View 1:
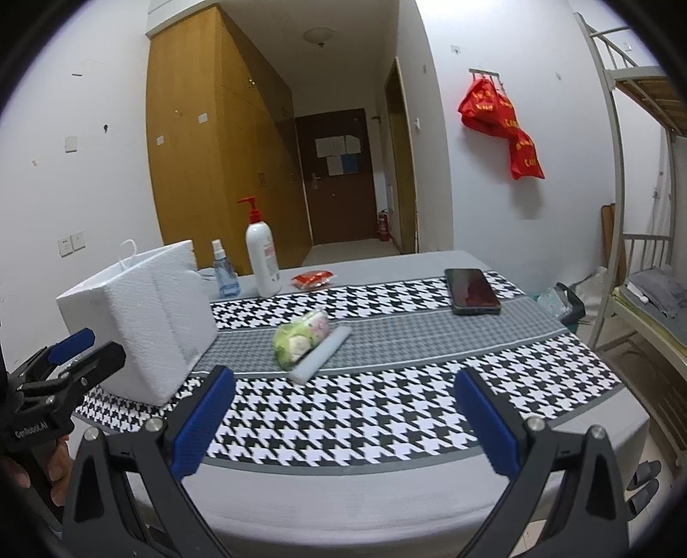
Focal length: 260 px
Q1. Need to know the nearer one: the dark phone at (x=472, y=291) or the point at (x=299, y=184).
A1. dark phone at (x=472, y=291)

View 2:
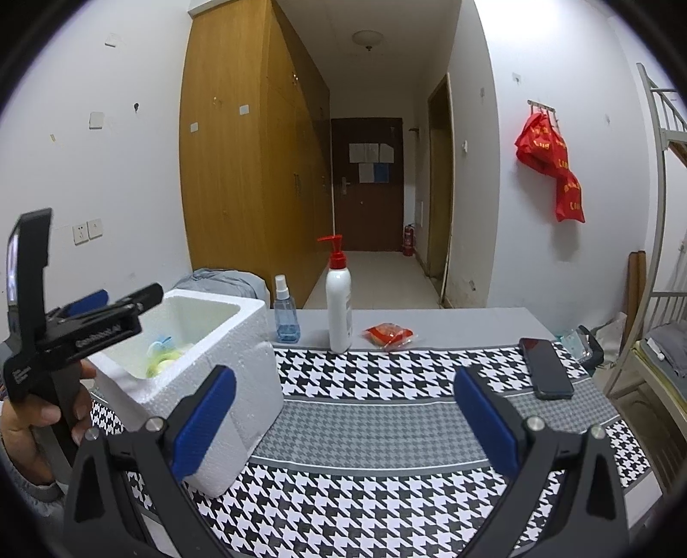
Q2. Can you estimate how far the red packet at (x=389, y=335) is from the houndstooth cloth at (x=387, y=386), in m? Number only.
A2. 0.112

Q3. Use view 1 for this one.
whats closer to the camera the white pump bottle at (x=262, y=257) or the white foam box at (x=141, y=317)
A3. white foam box

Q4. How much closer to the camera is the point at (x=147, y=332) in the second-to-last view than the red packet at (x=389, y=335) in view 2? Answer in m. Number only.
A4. 0.229

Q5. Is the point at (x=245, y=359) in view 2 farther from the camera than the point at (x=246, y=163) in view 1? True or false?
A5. false

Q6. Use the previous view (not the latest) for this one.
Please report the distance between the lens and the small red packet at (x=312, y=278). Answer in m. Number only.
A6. 0.513

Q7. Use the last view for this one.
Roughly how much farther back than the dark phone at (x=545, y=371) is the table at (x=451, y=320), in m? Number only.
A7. 0.208

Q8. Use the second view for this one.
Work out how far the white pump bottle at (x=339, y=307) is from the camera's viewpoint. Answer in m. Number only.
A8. 0.425

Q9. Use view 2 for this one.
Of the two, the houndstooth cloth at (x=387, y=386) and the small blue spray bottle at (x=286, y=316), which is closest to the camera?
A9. houndstooth cloth

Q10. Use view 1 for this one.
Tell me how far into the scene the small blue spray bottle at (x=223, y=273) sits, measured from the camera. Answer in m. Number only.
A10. 0.528

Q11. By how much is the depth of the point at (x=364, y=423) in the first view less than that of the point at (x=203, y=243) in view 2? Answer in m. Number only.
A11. 1.291

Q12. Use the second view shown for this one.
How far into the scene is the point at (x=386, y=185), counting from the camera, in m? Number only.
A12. 3.609

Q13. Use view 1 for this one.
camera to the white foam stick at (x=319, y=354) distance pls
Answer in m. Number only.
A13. 0.308

